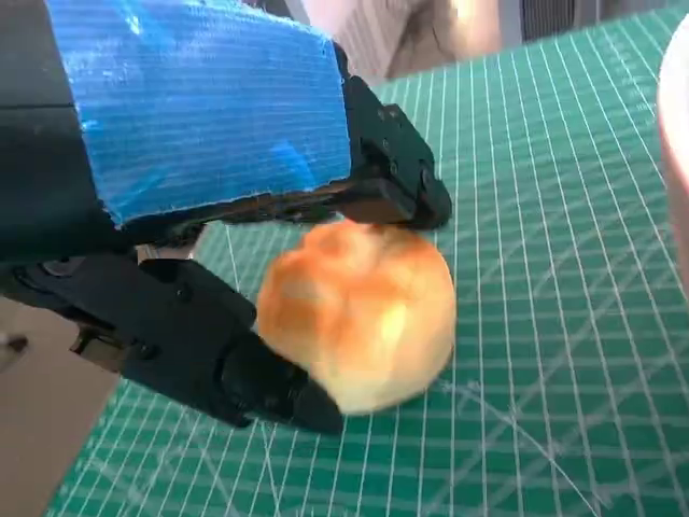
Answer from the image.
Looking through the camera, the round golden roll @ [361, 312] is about 5 inches away.
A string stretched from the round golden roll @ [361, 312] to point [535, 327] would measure 3 inches.
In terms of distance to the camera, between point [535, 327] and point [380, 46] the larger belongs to point [380, 46].
